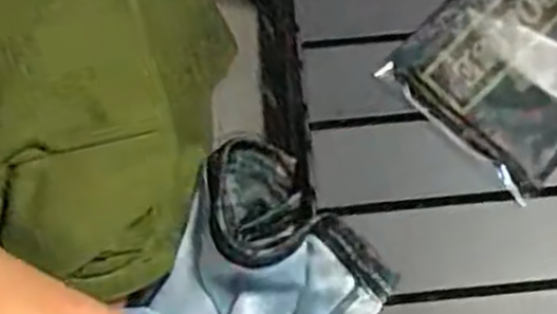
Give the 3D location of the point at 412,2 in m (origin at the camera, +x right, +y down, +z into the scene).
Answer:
(0.092, -0.105, 0.536)

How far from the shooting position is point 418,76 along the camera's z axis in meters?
0.505

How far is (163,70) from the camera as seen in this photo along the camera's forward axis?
410mm

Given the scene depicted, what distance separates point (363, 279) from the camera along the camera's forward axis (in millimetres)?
465

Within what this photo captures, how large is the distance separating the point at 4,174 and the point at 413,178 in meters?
0.238

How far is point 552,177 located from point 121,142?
261 mm

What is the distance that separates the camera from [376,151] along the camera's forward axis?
50.4 centimetres

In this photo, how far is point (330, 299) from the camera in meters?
0.467

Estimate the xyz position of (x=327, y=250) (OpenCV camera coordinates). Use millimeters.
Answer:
(30, 57, 478)

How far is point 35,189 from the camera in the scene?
419 millimetres

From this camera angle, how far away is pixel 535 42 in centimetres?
49.8

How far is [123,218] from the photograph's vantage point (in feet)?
1.438

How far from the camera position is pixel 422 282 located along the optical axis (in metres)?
0.473

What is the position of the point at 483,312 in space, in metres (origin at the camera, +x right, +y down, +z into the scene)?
(0.122, 0.092, 0.458)
